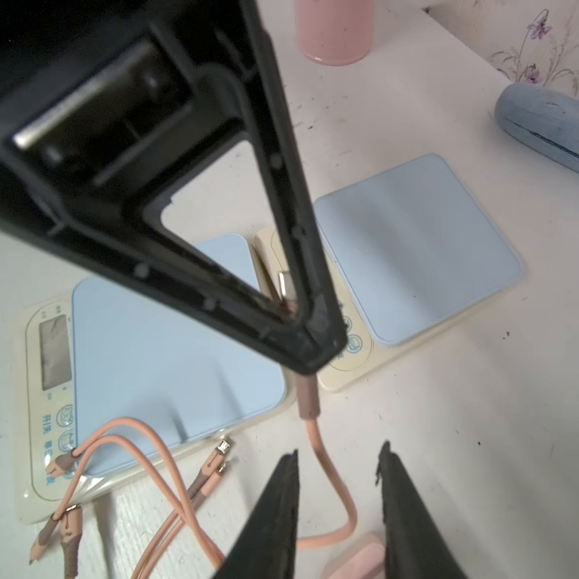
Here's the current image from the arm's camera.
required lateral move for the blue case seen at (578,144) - Right.
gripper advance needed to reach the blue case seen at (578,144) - 25.8 centimetres.
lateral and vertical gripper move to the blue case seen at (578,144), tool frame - 21.9 centimetres to the right, 6.4 centimetres up.
